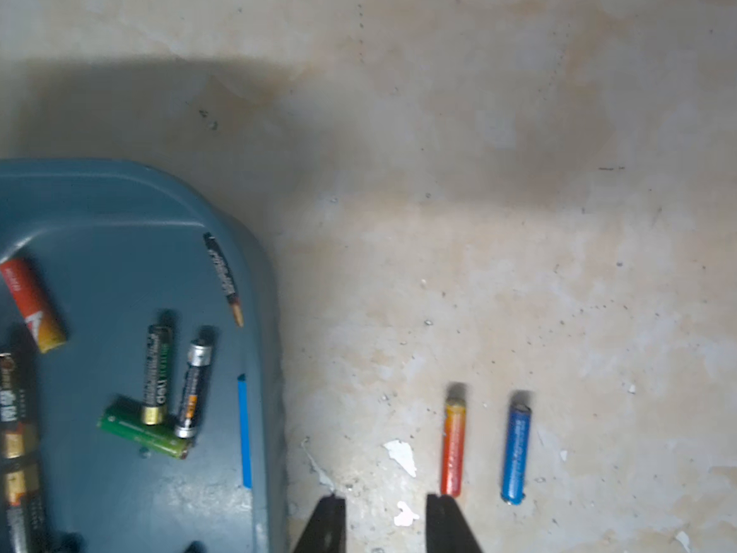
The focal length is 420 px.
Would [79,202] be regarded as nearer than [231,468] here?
Yes

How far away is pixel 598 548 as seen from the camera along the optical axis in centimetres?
20.7

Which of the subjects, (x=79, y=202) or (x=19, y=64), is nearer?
(x=79, y=202)

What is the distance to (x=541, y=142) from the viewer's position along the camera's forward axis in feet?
0.644

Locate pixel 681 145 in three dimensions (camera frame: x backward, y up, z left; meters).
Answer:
(-0.195, 0.055, -0.142)

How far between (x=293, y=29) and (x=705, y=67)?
18.6 centimetres

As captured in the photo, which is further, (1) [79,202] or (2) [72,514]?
(2) [72,514]

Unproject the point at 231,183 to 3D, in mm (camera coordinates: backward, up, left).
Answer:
(-201, 41, 65)

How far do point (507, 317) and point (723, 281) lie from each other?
10.0 cm

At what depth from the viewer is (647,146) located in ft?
0.640

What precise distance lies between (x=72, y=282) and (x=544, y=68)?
9.43 inches

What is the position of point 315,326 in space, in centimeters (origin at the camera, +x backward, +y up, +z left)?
(-20.4, -2.2, 2.5)

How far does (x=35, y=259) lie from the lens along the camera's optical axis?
20.1 cm

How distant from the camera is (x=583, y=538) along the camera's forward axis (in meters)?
0.207

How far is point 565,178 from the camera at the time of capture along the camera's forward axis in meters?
0.197

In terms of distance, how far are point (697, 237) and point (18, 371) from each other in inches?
12.56

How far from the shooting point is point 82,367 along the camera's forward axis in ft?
0.672

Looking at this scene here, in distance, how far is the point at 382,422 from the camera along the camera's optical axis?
206mm

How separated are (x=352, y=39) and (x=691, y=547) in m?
0.278

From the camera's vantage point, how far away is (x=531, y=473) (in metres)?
0.206

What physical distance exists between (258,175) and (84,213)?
0.265 ft
